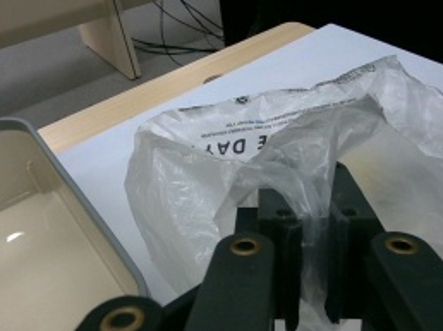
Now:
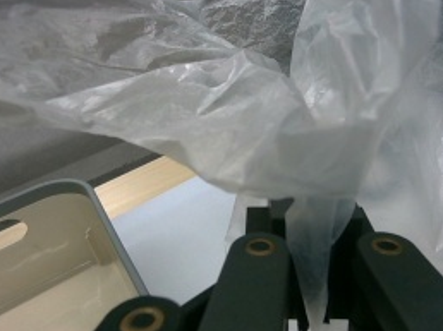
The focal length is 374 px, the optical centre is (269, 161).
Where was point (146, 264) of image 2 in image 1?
[83, 193]
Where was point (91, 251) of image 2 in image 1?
[33, 181]
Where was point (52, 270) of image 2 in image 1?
out of view
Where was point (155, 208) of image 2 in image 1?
[89, 148]
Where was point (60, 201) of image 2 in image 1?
[2, 137]
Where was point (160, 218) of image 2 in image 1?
[94, 156]
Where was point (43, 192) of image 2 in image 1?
out of view
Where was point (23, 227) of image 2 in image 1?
out of view
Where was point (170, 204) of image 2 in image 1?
[103, 145]
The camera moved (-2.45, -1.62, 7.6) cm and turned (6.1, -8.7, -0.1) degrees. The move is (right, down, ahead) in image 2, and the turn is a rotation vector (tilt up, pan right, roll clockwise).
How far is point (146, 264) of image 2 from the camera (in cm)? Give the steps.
Same point in image 1: (83, 193)
Lens distortion: small
With the camera's turn undone = (83, 193) rotated by (-6.1, 8.7, 0.1) degrees = (147, 230)
Shift in y = 230 - 264 = -34 px
Pixels from centre = 230 - 161 = 69 px
Depth = (focal length * move down - pixels from centre * move ahead) / shift = (374 * (-1.62) - 69 * 7.6) / (-34) = (-605.88 - 524.4) / (-34) = -1130.28 / (-34) = 33.2 cm
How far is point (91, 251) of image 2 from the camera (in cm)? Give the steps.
Same point in image 1: (33, 181)
Lens distortion: small
With the camera's turn undone = (33, 181) rotated by (-6.1, 8.7, 0.1) degrees = (104, 218)
Shift in y = 218 - 251 = -33 px
Pixels from centre = 218 - 161 = 57 px
Depth = (focal length * move down - pixels from centre * move ahead) / shift = (374 * (-1.62) - 57 * 7.6) / (-33) = (-605.88 - 433.2) / (-33) = -1039.08 / (-33) = 31.5 cm
